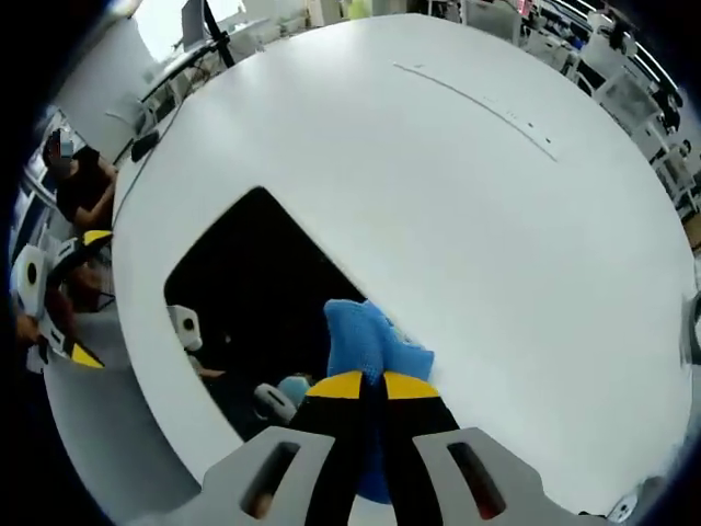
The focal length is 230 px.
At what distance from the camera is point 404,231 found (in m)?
0.182

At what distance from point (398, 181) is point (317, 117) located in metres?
0.143

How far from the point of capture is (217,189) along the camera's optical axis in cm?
21.6

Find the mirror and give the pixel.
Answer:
(257,296)

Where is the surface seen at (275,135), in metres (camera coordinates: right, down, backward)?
(-0.107, -0.160, -0.233)

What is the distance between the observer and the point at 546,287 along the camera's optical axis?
0.517ft

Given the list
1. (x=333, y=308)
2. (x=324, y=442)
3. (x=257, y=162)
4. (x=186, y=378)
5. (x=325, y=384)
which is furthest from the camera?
(x=257, y=162)

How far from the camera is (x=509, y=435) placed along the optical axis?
124 millimetres

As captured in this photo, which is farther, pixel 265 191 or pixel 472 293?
pixel 265 191

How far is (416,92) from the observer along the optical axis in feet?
0.796

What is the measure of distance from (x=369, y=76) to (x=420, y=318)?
1.140ft

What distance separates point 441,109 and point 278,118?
0.211 metres

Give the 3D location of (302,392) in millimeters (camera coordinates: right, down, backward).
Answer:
(-44, 91, -146)

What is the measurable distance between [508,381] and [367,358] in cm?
12.3

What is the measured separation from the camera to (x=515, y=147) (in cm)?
20.5

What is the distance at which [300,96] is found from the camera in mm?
258

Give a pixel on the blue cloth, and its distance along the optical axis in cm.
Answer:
(367,342), 11.7 cm

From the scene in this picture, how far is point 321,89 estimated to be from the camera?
0.854 feet

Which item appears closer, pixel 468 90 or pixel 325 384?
pixel 325 384
